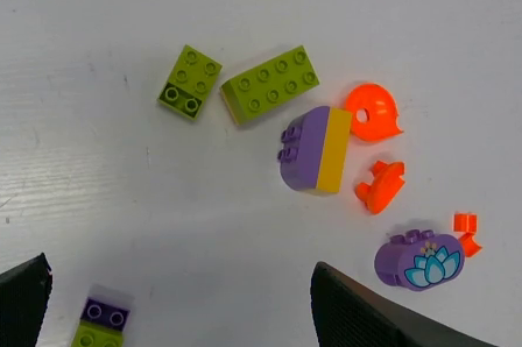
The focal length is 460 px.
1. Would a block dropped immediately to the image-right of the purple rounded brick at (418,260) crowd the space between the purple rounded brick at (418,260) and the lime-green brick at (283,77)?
no
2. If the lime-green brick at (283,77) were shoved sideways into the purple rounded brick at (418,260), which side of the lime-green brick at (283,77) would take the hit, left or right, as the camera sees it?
right
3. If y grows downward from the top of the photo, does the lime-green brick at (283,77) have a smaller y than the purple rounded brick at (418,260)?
yes
